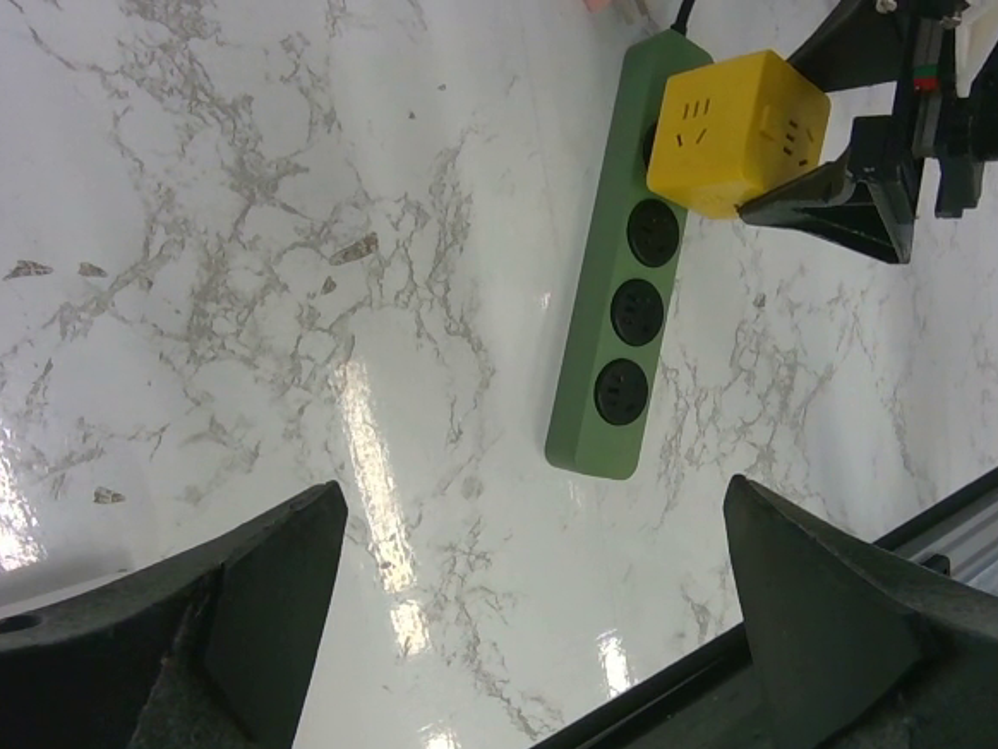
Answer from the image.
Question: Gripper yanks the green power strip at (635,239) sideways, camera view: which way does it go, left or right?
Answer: left

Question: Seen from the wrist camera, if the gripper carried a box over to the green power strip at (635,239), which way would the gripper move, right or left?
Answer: right

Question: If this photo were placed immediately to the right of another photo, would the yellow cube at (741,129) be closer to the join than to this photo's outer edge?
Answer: no

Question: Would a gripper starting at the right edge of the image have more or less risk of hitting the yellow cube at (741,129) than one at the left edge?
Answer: more

